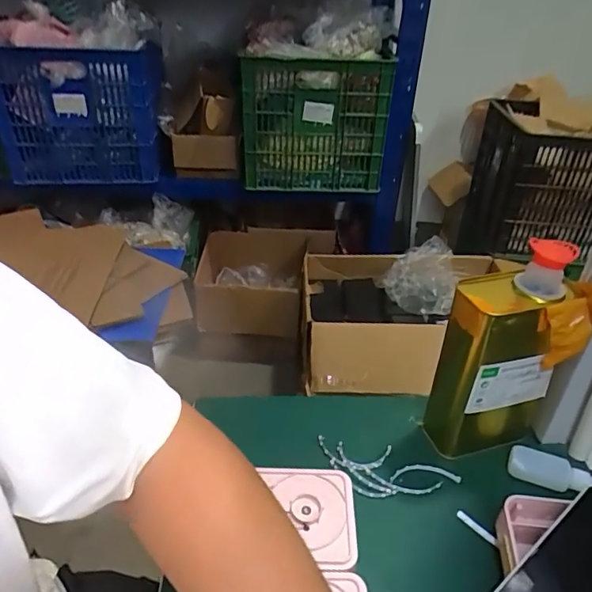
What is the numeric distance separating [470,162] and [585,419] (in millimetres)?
1693

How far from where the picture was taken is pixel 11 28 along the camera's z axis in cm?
134.4

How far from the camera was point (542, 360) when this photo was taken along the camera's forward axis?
0.49 metres

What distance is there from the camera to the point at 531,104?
1673 mm

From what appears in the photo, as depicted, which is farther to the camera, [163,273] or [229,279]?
[229,279]

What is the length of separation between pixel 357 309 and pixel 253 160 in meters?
0.58

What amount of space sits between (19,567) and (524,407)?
1.652ft

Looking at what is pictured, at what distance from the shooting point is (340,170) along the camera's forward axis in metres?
1.55

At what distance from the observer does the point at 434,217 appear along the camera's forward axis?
2.17 m

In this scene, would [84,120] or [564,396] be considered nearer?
[564,396]

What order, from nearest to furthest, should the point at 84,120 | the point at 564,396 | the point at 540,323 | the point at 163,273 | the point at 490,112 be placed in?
1. the point at 540,323
2. the point at 564,396
3. the point at 163,273
4. the point at 84,120
5. the point at 490,112

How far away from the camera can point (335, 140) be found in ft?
4.86

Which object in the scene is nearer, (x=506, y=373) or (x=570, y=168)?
(x=506, y=373)

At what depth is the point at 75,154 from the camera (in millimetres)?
1521

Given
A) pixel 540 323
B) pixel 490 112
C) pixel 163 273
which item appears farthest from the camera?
pixel 490 112

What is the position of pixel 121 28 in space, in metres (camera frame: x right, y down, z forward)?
(-0.470, -0.720, 1.348)

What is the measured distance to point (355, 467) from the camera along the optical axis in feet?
1.75

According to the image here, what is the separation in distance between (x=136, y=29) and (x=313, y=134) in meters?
0.55

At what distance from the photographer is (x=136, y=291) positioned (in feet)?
4.36

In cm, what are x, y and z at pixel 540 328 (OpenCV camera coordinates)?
(22.7, 3.0, 46.3)

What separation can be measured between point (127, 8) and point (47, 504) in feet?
4.66

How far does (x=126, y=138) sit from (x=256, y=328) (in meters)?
0.71

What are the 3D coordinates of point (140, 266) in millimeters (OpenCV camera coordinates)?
(-416, -79, 1337)
